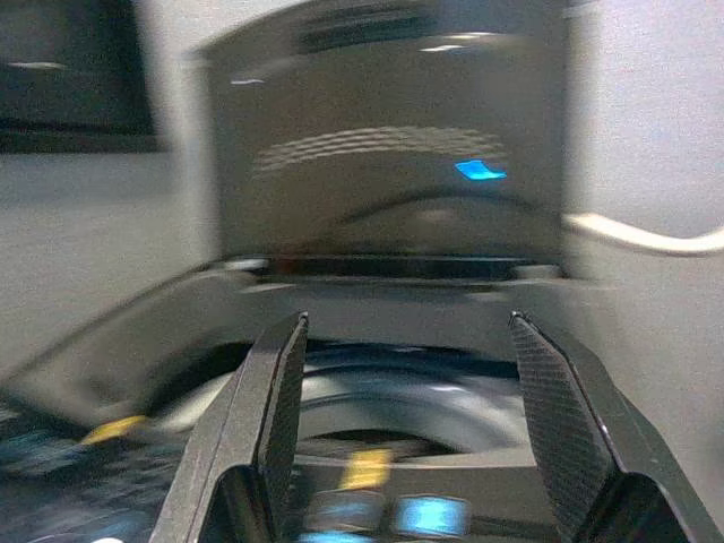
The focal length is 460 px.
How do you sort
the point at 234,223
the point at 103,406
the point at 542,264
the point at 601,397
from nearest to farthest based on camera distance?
1. the point at 601,397
2. the point at 103,406
3. the point at 542,264
4. the point at 234,223

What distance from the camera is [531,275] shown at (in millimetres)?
462

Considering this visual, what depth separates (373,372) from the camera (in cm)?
54.1

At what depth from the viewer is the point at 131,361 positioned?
0.449 meters

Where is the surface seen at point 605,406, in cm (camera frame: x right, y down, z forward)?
(4.1, 2.3, 7.6)

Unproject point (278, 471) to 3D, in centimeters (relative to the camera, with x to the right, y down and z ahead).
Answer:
(-1.4, 3.5, 7.8)

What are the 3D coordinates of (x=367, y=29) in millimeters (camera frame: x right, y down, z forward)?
(5, -249, 482)

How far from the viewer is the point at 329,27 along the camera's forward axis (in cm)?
49.4

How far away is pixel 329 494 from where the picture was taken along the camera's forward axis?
0.210m

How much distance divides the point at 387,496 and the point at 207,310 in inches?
15.33

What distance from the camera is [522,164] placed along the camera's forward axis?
0.473 metres

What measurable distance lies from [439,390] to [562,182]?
0.262m

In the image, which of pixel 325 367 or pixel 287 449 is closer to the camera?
pixel 287 449

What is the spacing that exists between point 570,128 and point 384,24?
0.714 ft

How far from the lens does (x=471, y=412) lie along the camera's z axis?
50.8cm

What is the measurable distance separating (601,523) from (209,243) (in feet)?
1.944

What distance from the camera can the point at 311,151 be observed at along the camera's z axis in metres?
0.538

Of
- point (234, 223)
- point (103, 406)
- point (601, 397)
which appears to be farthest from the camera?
point (234, 223)

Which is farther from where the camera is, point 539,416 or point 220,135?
point 220,135

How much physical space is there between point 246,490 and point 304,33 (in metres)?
0.525

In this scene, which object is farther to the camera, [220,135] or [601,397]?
[220,135]

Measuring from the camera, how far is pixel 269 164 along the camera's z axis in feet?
1.823

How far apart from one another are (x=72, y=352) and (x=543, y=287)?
430 mm
